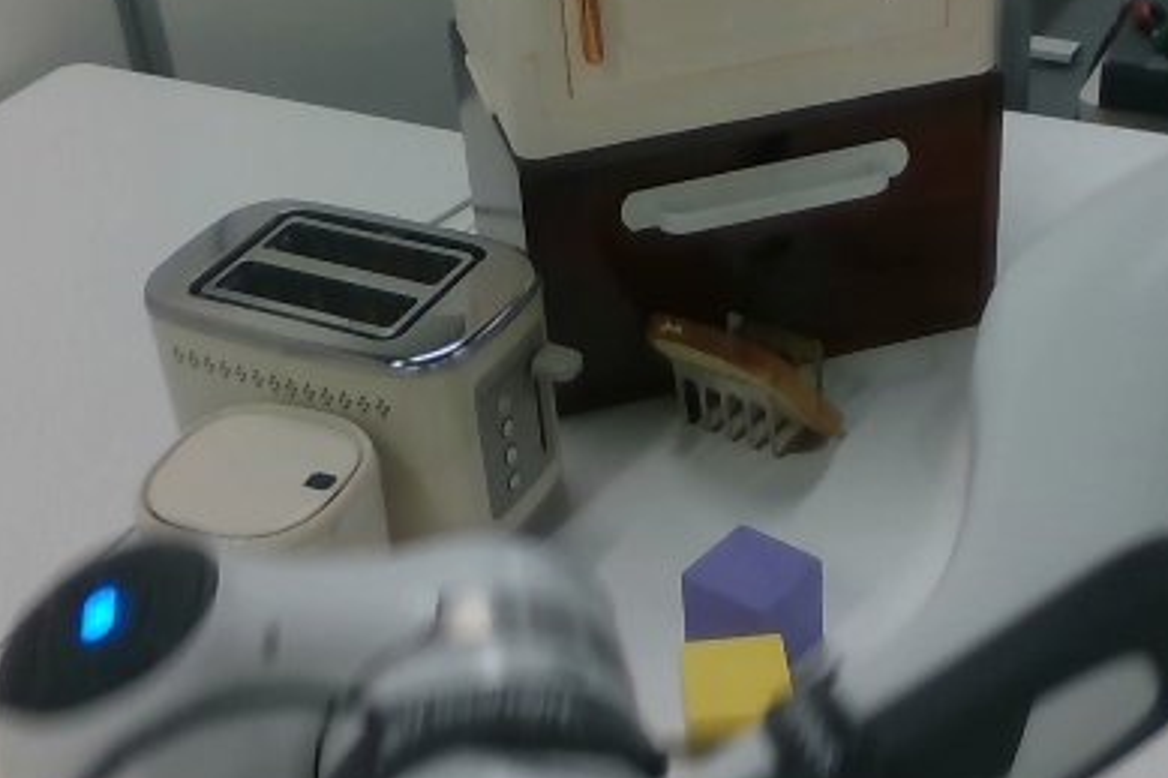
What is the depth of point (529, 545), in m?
0.544
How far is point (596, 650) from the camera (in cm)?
51.6
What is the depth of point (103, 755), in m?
0.473
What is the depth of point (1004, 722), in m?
0.434
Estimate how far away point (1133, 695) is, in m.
0.444
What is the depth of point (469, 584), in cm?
52.0
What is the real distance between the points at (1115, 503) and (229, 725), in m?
0.236
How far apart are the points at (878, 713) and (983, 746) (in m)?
0.026
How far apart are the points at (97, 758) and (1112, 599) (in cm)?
25.8
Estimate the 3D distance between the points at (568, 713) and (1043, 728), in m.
0.123
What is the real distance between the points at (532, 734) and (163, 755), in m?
0.097
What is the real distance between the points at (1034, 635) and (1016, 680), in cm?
1.2
